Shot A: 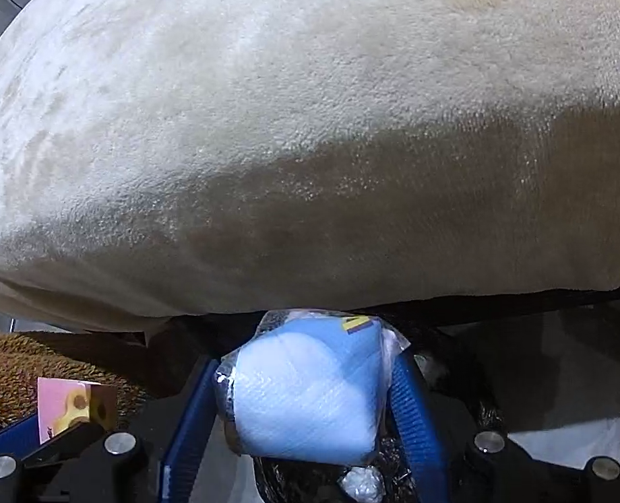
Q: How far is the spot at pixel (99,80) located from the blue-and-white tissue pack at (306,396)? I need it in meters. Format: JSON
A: {"value_m": 0.164}
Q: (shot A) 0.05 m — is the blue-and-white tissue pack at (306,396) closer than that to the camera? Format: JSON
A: {"value": false}
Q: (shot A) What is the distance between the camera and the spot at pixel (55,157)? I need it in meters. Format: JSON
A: {"value_m": 0.165}
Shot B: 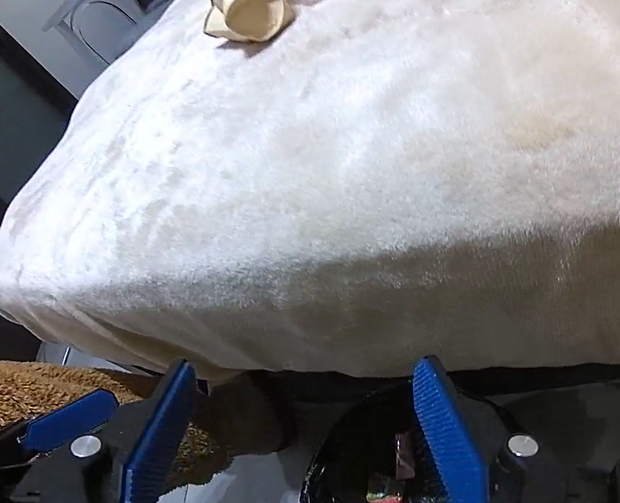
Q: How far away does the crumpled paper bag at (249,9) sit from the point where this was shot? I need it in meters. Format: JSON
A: {"value_m": 0.265}
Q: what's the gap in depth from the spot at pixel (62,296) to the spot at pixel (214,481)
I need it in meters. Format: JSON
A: {"value_m": 0.357}
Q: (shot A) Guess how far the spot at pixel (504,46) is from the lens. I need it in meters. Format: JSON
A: {"value_m": 0.096}
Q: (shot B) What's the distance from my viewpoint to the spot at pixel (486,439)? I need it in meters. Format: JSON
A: {"value_m": 0.079}
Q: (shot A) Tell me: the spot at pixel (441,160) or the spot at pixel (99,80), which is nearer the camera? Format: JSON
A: {"value": "spot at pixel (441,160)"}
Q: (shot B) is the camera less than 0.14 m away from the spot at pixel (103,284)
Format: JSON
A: {"value": false}
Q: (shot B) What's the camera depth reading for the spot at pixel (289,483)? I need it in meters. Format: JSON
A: {"value_m": 0.577}
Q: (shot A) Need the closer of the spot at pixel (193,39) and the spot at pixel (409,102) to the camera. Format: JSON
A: {"value": "spot at pixel (409,102)"}
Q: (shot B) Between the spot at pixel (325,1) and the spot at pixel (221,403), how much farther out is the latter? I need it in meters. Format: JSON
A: {"value_m": 0.216}
